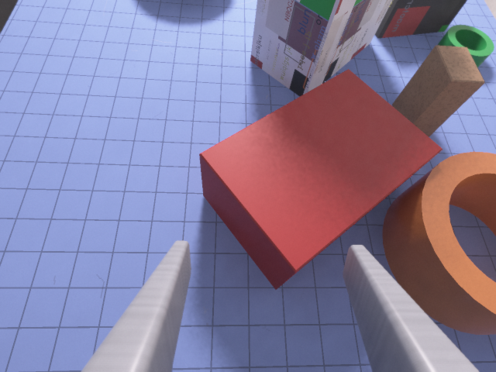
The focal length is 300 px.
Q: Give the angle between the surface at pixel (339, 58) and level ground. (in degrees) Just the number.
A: 90
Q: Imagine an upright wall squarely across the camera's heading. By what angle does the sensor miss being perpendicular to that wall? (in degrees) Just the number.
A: 28
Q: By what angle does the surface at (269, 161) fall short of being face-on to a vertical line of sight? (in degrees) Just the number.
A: 0
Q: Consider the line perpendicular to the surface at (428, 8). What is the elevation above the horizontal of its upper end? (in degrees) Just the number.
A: 0
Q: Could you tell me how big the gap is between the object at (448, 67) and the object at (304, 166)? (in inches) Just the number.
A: 1.8
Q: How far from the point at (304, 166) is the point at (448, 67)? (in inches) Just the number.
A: 5.3
